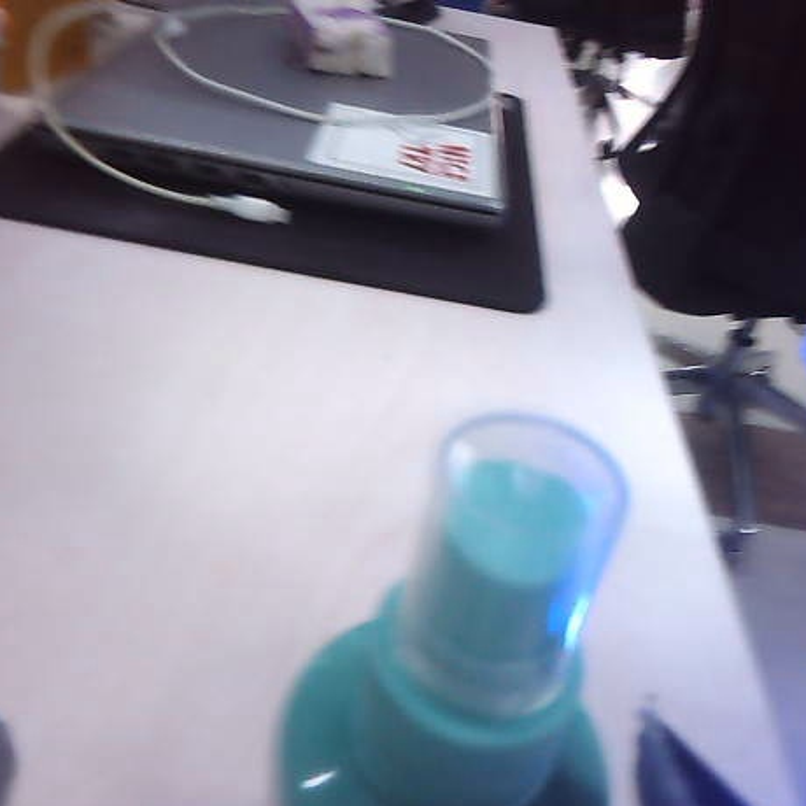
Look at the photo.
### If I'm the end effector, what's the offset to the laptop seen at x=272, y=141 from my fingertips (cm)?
left: 5.2, up: 1.2, forward: 33.4

